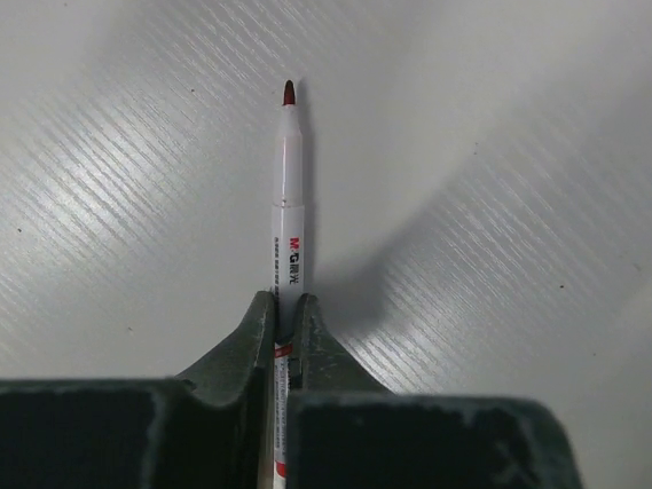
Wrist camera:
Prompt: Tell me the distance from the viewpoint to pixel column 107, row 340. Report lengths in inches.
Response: ~6.2 in

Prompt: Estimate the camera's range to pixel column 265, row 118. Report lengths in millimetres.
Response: ~134 mm

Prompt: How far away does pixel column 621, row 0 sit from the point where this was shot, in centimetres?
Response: ~12.2 cm

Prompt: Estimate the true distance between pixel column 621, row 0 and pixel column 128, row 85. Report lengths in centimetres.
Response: ~14.0 cm

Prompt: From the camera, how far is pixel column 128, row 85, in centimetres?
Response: ~13.3 cm

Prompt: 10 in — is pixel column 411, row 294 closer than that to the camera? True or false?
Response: true

